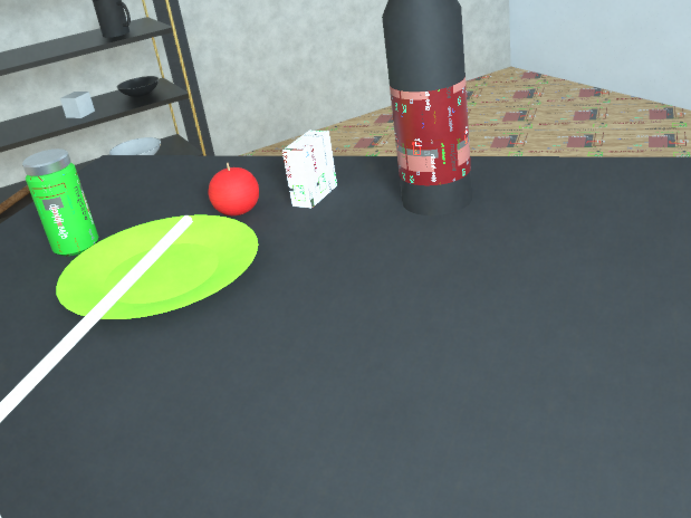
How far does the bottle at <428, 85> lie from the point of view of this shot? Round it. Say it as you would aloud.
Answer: Eighty-two centimetres.
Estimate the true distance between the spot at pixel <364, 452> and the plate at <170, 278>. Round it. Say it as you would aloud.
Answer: Thirty-seven centimetres.
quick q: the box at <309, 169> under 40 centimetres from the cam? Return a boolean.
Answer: False
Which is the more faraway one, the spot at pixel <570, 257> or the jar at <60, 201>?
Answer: The jar at <60, 201>.
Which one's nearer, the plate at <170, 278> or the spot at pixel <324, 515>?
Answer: The spot at pixel <324, 515>.
